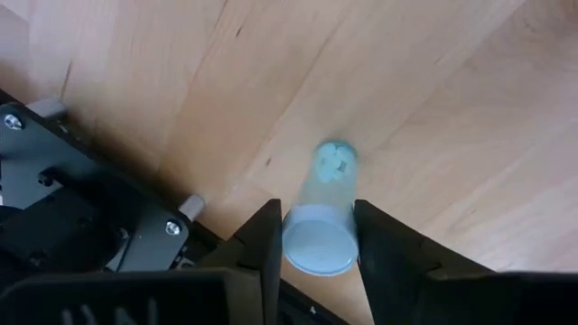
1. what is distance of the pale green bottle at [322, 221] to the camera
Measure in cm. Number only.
9.2
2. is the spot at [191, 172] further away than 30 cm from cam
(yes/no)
no
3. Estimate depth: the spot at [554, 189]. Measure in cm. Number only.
12.7
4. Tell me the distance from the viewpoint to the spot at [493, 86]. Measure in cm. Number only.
11.5
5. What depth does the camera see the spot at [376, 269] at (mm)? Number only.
83
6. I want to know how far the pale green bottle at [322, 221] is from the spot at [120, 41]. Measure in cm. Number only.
14.1
